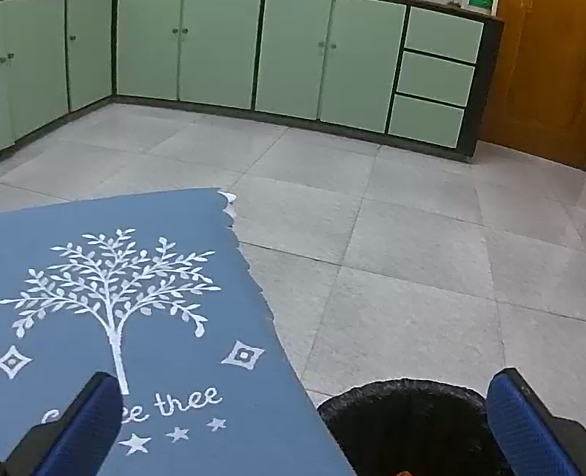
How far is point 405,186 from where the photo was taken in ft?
6.086

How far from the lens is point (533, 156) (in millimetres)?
2525

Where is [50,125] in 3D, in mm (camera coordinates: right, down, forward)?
(-1319, -614, 2160)

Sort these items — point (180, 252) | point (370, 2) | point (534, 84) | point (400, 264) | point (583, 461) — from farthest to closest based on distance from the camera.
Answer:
point (534, 84) > point (370, 2) > point (400, 264) > point (180, 252) > point (583, 461)

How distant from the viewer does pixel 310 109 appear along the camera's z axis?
2284mm

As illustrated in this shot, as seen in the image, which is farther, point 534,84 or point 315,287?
point 534,84

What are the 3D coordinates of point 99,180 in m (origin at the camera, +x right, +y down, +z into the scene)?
(-0.766, -0.228, 1.671)

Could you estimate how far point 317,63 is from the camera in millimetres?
2154

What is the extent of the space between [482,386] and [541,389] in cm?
17.1

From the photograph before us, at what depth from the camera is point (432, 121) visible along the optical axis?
7.017 ft

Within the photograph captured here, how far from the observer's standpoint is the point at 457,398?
0.569 metres

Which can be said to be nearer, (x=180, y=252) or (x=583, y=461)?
(x=583, y=461)

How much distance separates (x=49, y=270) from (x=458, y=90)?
2.072 meters

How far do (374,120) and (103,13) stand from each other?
1642 mm

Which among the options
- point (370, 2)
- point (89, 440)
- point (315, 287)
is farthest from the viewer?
point (370, 2)

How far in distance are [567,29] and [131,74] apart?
2.615 metres

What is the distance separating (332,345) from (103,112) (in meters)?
2.046

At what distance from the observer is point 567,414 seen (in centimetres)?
88.1

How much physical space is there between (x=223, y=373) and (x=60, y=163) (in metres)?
1.796

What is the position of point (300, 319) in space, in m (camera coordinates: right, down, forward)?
(0.019, 0.204, 1.120)

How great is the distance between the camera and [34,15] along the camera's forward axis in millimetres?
1693

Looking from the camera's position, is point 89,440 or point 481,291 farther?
point 481,291

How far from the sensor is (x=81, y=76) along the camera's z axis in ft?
7.185
